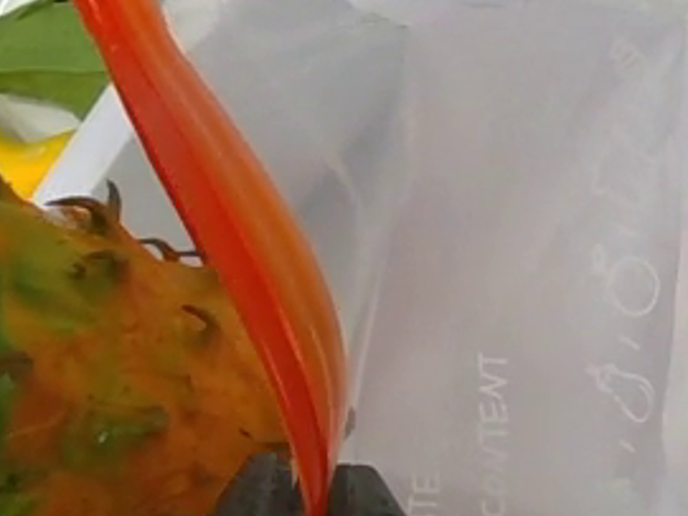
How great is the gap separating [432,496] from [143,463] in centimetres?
22.6

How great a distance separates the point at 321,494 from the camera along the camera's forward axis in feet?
0.42

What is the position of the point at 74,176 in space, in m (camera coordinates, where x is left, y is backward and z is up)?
(0.087, -0.356, 0.026)

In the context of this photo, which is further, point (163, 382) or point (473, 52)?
point (473, 52)

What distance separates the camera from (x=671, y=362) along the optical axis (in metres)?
0.35

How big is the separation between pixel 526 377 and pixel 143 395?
0.23 meters

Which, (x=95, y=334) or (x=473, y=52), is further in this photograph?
(x=473, y=52)

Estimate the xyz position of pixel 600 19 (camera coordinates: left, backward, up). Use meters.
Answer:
(-0.087, -0.378, 0.080)

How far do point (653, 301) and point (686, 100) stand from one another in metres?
0.07

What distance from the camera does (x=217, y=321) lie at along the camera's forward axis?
147 mm

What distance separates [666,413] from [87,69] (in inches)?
11.82

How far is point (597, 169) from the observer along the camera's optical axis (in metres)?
0.37

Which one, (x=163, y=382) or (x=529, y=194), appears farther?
(x=529, y=194)

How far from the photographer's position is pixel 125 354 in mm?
139

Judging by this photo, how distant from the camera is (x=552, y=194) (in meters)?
0.37

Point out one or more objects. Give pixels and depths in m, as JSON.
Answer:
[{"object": "green leaf", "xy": [49, 34], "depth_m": 0.524}, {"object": "red zipper", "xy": [214, 202], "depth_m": 0.144}]

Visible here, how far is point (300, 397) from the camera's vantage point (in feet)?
0.43

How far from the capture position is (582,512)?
34.9cm
